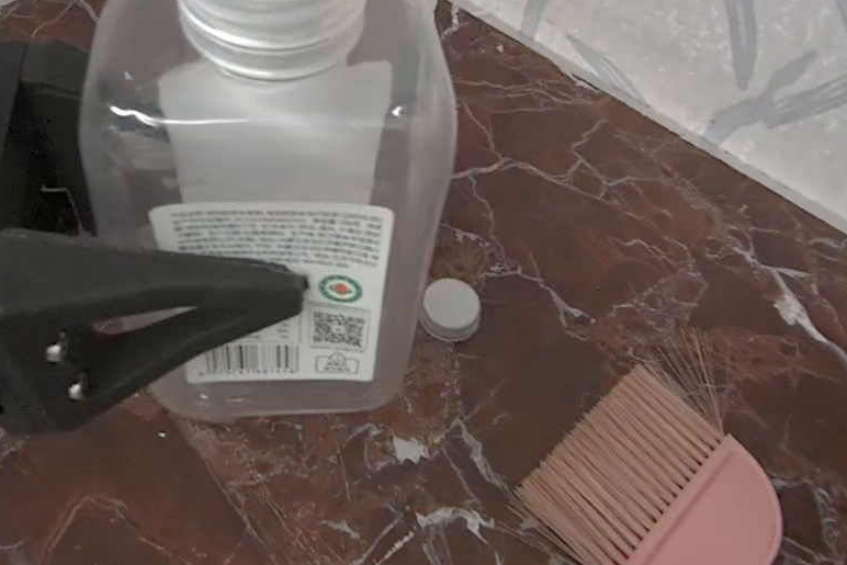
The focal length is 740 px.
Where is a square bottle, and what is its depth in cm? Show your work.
Pixel: (273, 157)
Opposite edges: (86, 160), (455, 138)
Size in the image = √((455 - 86)² + (160 - 138)²) = 370 px
True size ≈ 8.4 cm
Depth = focal length × true size / size in the image = 740 × 8.4 / 370 = 16.8 cm
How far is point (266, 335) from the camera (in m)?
0.22
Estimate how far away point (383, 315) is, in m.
0.21
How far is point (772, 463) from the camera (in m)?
0.45
